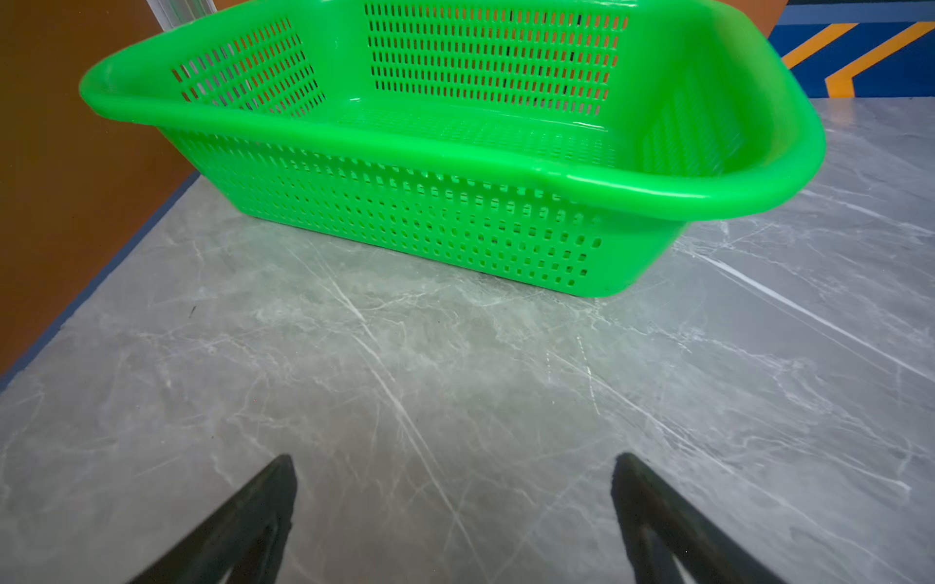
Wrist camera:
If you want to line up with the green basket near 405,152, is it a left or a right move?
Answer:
Left
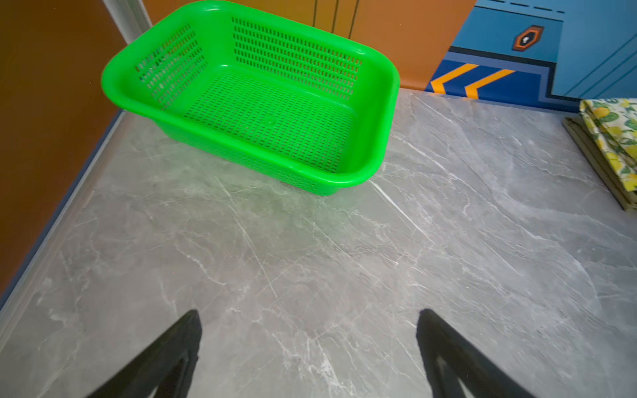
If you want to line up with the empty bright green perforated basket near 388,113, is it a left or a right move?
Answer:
Right
